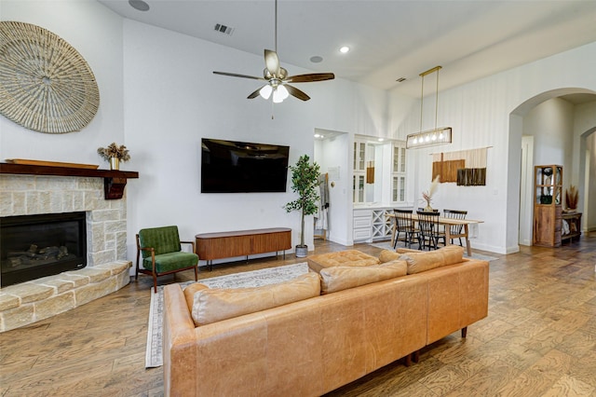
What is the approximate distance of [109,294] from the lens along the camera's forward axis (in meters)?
3.48

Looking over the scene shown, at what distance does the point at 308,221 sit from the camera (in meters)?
5.92

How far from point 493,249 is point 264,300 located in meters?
6.30

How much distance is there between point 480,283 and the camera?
8.02 ft

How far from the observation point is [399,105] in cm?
727

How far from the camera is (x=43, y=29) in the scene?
124 inches

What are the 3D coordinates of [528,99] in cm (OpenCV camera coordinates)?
(456, -196, 538)

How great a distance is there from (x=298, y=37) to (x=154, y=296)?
4414 mm

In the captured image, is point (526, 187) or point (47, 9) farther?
point (526, 187)

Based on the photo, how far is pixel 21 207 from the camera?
9.73 feet

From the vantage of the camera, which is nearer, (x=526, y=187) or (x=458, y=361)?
(x=458, y=361)

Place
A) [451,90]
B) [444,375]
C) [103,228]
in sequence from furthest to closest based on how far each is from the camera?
[451,90], [103,228], [444,375]

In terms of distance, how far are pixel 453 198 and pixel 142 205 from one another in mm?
6812

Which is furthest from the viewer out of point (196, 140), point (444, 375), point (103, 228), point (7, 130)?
point (196, 140)

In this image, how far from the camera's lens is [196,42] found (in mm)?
4586

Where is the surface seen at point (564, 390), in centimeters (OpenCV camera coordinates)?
(184, 133, 188)

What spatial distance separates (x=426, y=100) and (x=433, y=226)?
149 inches

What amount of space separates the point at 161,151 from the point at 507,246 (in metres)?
7.00

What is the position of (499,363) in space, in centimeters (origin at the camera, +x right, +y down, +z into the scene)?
(160, 132, 216)

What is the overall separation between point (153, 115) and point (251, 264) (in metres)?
2.95

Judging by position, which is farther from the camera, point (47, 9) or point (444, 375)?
point (47, 9)

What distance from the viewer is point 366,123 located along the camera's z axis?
6711 mm

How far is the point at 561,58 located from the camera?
4.93 m
